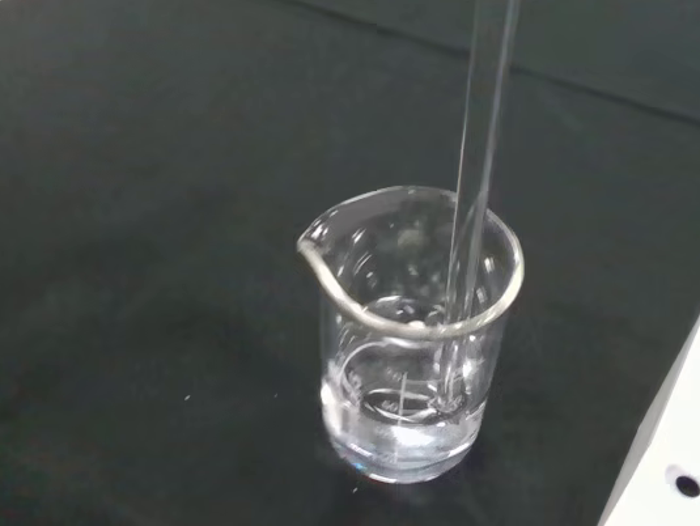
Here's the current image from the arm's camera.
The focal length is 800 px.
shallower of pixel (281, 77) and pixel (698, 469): Pixel (698, 469).
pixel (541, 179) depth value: 44.2cm.
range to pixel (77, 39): 52.8cm.
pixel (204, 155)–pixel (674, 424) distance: 29.9cm.
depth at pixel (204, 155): 45.1cm.
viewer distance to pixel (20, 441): 32.4cm.
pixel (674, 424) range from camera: 23.7cm.
